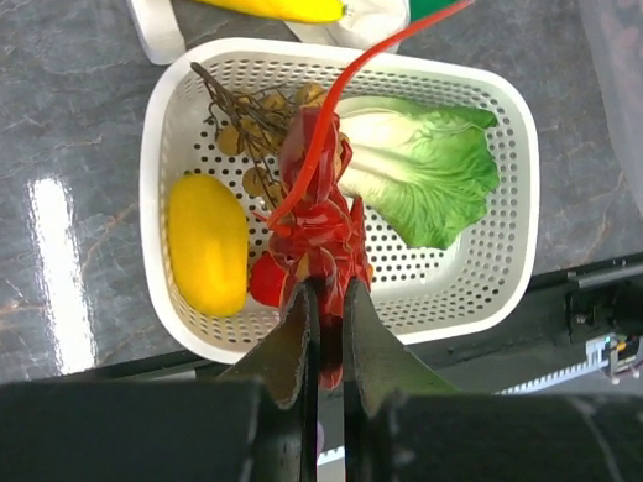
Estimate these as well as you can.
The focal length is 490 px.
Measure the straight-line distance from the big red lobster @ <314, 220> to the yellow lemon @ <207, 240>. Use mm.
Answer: 241
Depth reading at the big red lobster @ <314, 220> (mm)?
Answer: 152
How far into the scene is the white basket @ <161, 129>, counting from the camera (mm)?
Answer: 327
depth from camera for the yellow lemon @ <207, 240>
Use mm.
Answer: 376
